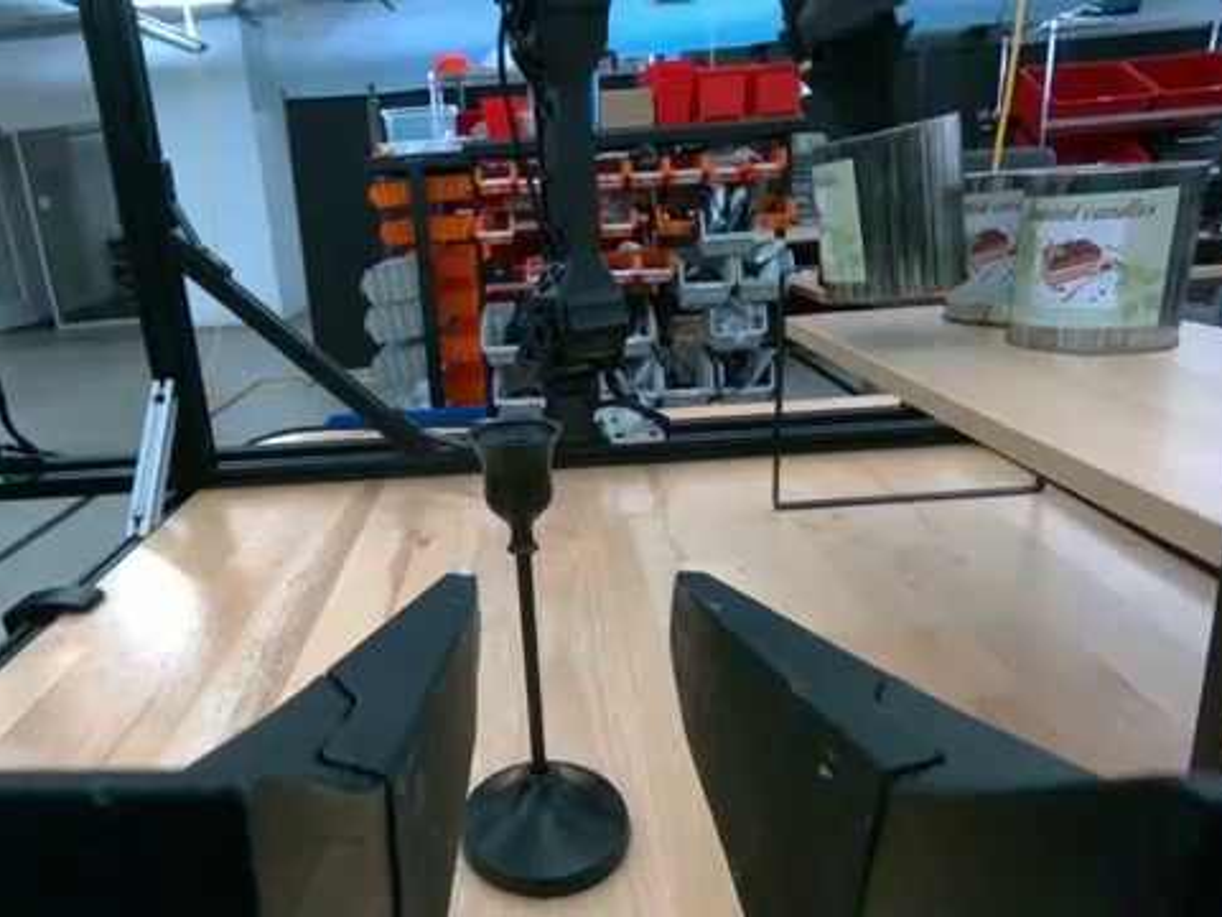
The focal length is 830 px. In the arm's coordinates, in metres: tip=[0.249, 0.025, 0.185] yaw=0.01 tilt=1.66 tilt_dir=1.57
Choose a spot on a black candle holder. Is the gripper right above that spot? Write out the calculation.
Black candle holder: pixel (546, 824)
Spot straight below the gripper: below the image
Gap right in the image ≈ -0.006 m
Gap up in the image ≈ 0.168 m
Image right, in the arm's axes = (cos(yaw), sin(yaw)) = (cos(0.01), sin(0.01)) = (1.000, 0.010)
Image up, in the arm's axes = (-sin(yaw), cos(yaw)) = (-0.010, 1.000)
Move = gap right * image right + gap up * image up = -0.006 * (1.000, 0.010) + 0.168 * (-0.010, 1.000) = (-0.008, 0.168) m
Target = tip + move = (0.249, 0.025) + (-0.008, 0.168) = (0.241, 0.193) m
Distance to move = sqrt((-0.008)^2 + 0.168^2) = 0.168 m
Lined up (within 0.02 m)? 0.168 >= 0.02, so no
